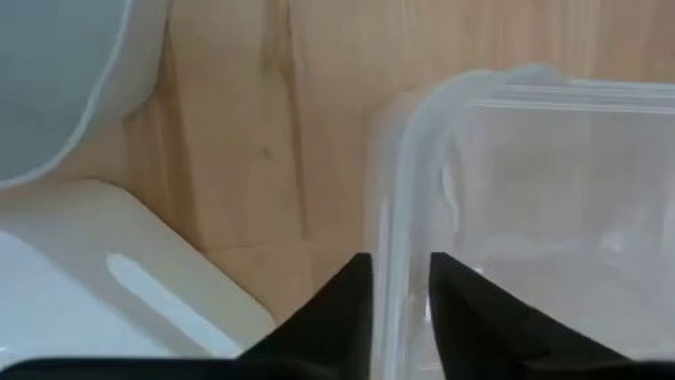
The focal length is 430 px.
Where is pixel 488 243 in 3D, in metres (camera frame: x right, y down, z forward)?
(0.072, 0.025, 0.202)

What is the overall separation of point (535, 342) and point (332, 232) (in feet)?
0.458

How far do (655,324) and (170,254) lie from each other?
24.9cm

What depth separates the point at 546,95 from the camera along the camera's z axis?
0.596 feet

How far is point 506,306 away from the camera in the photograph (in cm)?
7.3

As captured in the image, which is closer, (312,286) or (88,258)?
(88,258)

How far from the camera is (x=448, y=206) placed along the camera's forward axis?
0.631ft

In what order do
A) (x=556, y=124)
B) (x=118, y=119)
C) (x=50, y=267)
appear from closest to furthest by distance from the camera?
(x=50, y=267), (x=118, y=119), (x=556, y=124)

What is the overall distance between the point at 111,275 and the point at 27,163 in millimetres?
38

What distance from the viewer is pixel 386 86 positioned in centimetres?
18.2

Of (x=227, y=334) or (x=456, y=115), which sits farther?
(x=456, y=115)

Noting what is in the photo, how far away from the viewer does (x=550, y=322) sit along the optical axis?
0.221ft

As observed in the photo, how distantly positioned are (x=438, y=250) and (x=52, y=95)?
16.8 cm

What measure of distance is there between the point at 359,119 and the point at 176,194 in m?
0.083

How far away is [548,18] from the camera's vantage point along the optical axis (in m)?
0.181

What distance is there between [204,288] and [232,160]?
53mm

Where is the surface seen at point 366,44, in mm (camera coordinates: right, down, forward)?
(12, -59, 176)

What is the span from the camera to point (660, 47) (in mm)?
190

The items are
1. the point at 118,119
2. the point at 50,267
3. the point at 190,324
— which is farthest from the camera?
the point at 118,119

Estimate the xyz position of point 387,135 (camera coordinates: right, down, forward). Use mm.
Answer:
(21, -22, 178)

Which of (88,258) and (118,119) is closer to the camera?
(88,258)

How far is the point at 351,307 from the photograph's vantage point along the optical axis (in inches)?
2.91

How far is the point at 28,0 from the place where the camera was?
0.159 metres
